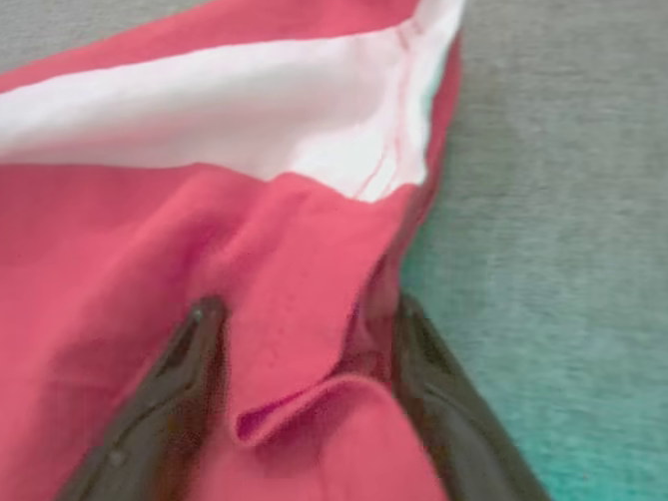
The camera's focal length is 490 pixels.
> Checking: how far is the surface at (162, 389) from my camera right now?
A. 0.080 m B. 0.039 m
A
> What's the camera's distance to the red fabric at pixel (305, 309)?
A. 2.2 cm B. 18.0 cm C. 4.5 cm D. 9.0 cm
D
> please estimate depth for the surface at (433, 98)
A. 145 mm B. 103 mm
B
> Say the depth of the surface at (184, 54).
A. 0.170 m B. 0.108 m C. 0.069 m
B
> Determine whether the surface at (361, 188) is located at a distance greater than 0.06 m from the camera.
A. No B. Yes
B
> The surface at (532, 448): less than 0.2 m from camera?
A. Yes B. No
A
